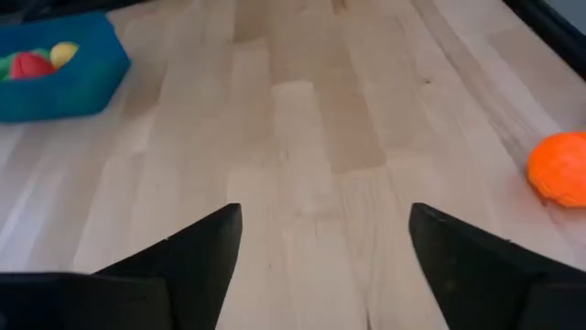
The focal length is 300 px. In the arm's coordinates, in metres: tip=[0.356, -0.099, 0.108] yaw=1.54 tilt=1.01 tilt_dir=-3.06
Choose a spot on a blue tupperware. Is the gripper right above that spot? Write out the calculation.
Blue tupperware: pixel (71, 93)
Where the gripper would land: (341, 296)
Offset right in the image ≈ -0.281 m
Offset up in the image ≈ 0.217 m
Image right, in the arm's axes = (cos(yaw), sin(yaw)) = (cos(1.54), sin(1.54)) = (0.031, 1.000)
Image up, in the arm's axes = (-sin(yaw), cos(yaw)) = (-1.000, 0.031)
Move = offset right × image right + offset up × image up = -0.281 × (0.031, 1.000) + 0.217 × (-1.000, 0.031) = (-0.226, -0.274) m
Target = tip + move = (0.356, -0.099) + (-0.226, -0.274) = (0.130, -0.373) m
Length of the move = √((-0.226)² + (-0.274)²) = 0.355 m
Lined up (within 0.02 m)? 0.355 ≥ 0.02, so no
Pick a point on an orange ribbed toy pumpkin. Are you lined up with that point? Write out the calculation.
Orange ribbed toy pumpkin: pixel (556, 165)
Where the gripper would land: (341, 296)
Offset right in the image ≈ 0.148 m
Offset up in the image ≈ 0.068 m
Image right, in the arm's axes = (cos(yaw), sin(yaw)) = (cos(1.54), sin(1.54)) = (0.031, 1.000)
Image up, in the arm's axes = (-sin(yaw), cos(yaw)) = (-1.000, 0.031)
Move = offset right × image right + offset up × image up = 0.148 × (0.031, 1.000) + 0.068 × (-1.000, 0.031) = (-0.063, 0.150) m
Target = tip + move = (0.356, -0.099) + (-0.063, 0.150) = (0.293, 0.051) m
Length of the move = √((-0.063)² + 0.150²) = 0.163 m
Lined up (within 0.02 m)? 0.163 ≥ 0.02, so no
